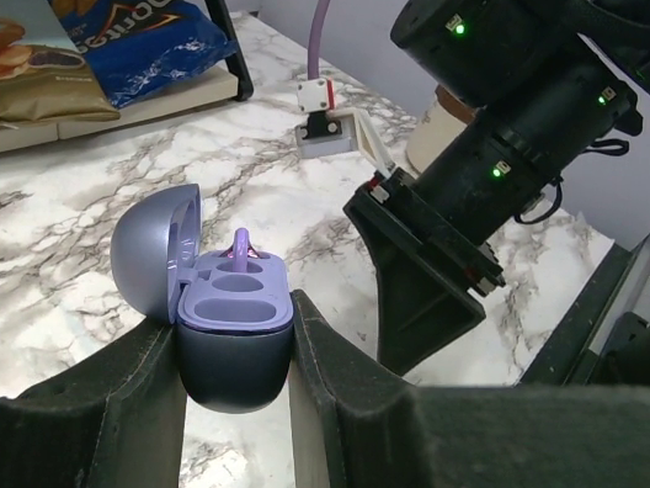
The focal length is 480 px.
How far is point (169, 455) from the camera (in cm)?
10.8
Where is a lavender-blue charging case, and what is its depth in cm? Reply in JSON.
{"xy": [230, 316], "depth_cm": 11.1}
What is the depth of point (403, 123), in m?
0.698
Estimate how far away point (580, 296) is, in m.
0.502
